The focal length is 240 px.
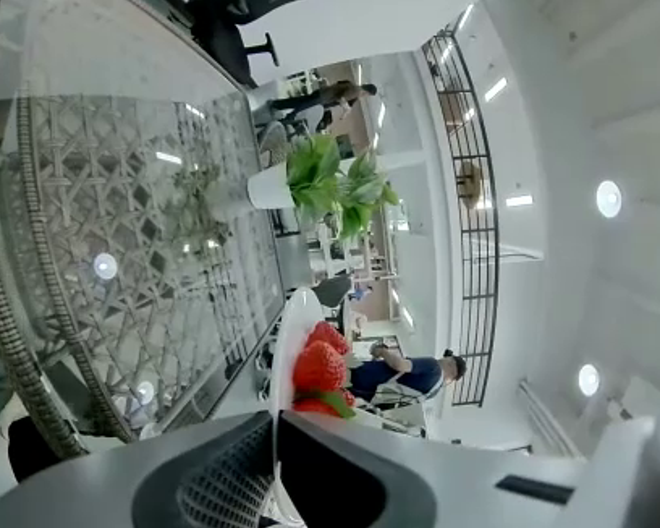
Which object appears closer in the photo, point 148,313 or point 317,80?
point 148,313

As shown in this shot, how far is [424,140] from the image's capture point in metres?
4.209

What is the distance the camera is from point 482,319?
4626mm

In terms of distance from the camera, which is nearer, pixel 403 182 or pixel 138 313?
pixel 138 313

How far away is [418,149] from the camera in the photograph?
430.9 centimetres

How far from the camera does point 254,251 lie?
1.796 feet

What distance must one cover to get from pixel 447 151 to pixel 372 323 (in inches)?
146.13

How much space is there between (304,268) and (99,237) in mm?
4073

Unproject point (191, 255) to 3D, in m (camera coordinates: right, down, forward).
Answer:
(-0.198, -0.017, 0.318)

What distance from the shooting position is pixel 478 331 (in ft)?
15.264

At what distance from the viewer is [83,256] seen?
0.475ft

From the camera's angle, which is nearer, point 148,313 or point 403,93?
point 148,313

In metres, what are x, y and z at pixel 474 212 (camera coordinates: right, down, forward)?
(2.732, -0.980, 4.500)

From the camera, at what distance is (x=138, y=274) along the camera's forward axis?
211mm

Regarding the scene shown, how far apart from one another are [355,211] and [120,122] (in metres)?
0.437

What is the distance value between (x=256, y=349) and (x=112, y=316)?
332 mm

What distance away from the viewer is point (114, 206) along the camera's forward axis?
0.610ft
